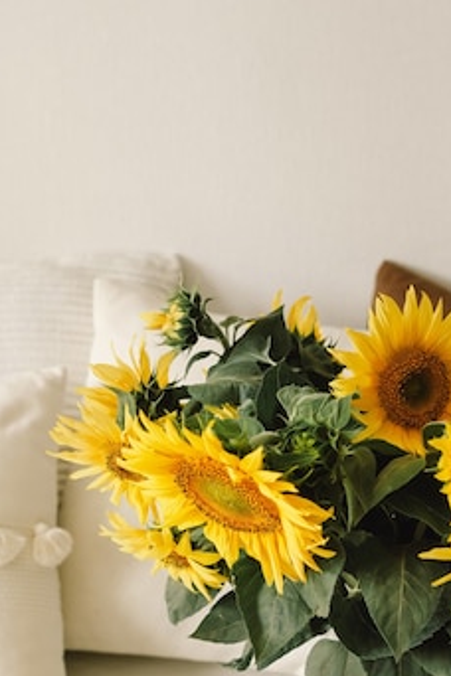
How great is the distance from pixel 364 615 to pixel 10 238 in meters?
1.17

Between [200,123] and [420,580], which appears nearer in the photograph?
[420,580]

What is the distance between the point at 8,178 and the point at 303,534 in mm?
1255

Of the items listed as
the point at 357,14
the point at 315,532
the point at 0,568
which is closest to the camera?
the point at 315,532

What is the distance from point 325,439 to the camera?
39.6 inches

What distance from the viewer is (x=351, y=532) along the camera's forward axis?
1061 mm

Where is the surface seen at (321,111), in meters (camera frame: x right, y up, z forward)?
(0.14, 0.32, 2.03)

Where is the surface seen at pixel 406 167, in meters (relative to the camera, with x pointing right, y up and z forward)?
(0.26, 0.24, 2.03)

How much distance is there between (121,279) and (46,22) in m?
0.39

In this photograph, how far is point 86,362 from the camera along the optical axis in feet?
6.51

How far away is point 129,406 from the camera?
42.9 inches

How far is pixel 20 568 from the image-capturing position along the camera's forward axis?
5.47ft

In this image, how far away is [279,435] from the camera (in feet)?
3.27

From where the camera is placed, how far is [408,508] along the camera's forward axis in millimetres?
1045

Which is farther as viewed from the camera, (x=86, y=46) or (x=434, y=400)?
(x=86, y=46)

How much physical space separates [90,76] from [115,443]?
107 cm

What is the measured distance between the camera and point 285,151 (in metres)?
2.05

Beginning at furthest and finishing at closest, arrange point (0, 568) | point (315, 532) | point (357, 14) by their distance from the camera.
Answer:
point (357, 14)
point (0, 568)
point (315, 532)

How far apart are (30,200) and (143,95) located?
231 millimetres

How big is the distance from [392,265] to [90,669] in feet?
2.33

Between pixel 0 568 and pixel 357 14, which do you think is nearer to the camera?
pixel 0 568

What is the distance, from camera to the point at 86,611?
1.78 m

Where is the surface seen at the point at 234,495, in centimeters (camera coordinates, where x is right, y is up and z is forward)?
(1, -11, 100)
